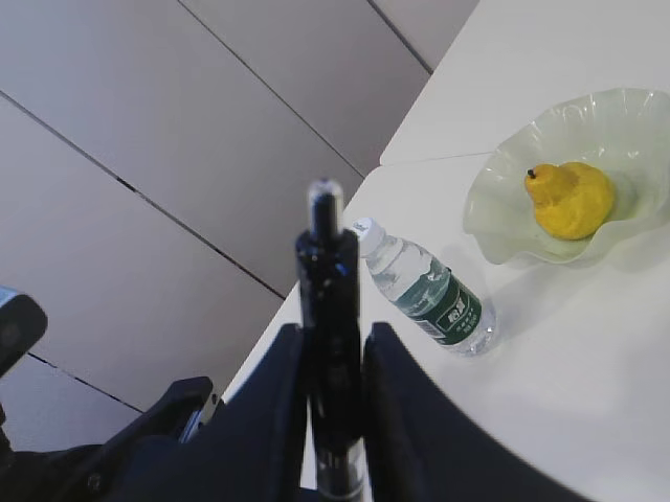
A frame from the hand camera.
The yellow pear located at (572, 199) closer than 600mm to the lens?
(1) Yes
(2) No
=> (1)
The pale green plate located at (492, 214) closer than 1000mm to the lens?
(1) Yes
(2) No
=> (1)
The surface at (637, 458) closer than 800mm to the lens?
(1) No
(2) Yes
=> (2)
